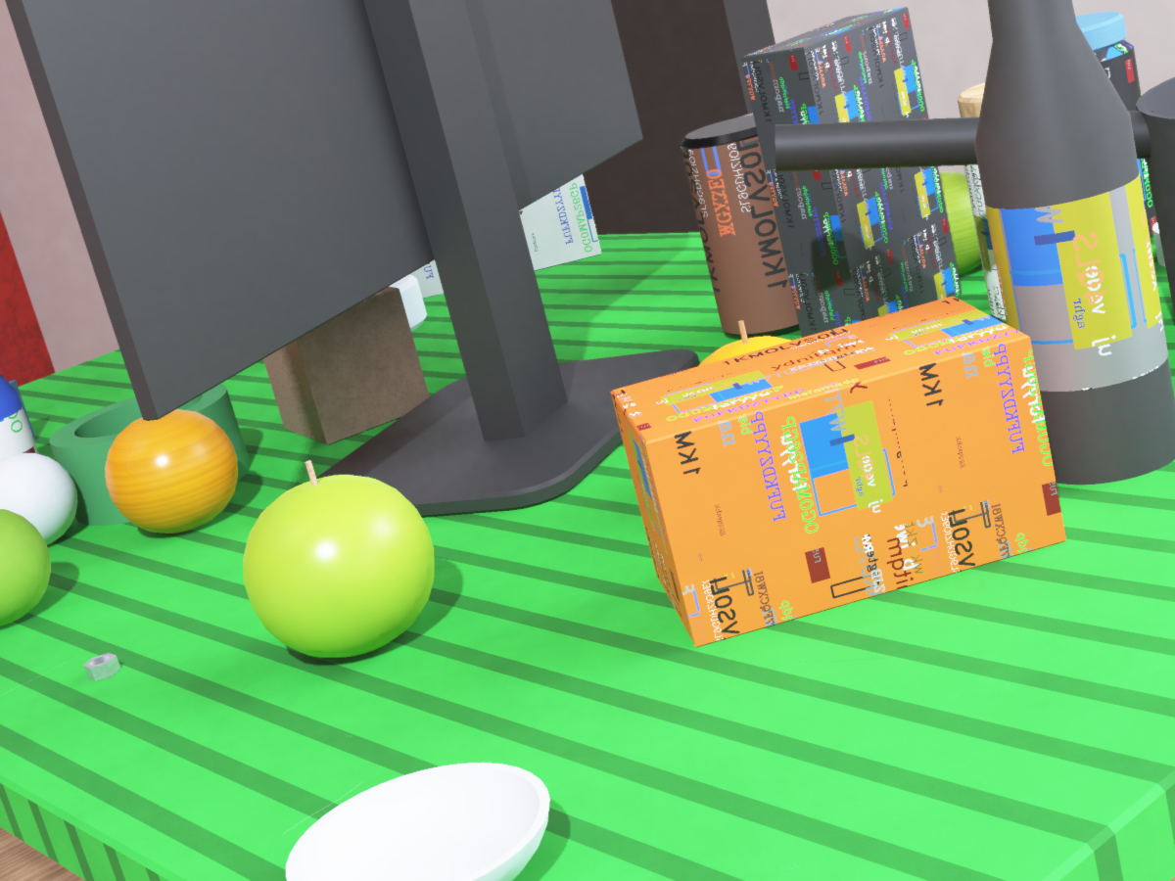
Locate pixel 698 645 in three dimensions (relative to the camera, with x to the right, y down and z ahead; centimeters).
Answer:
(4.1, 7.5, 66.6)

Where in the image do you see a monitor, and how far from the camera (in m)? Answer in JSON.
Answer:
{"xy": [341, 196], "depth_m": 0.868}

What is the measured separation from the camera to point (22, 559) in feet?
2.88

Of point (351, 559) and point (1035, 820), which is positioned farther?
point (351, 559)

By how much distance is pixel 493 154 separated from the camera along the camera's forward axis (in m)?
0.95

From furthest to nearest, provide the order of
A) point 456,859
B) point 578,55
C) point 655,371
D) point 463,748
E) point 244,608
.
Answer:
point 578,55 > point 655,371 > point 244,608 > point 463,748 > point 456,859

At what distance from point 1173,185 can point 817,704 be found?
0.35m

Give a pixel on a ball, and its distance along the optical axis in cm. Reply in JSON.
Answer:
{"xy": [38, 492], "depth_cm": 99.0}

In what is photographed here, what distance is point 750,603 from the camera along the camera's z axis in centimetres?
66.5

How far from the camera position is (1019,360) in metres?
0.66

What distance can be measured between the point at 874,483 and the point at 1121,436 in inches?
4.77

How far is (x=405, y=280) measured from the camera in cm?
133.3

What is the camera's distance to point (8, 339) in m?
5.10

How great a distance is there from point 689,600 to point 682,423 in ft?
0.21

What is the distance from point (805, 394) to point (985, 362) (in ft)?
0.22

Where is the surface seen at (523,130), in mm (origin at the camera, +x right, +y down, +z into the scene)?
(-37, -177, 1036)

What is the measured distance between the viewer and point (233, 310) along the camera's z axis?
787 mm

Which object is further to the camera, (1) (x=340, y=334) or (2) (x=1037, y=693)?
(1) (x=340, y=334)

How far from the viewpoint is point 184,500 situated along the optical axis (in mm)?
946
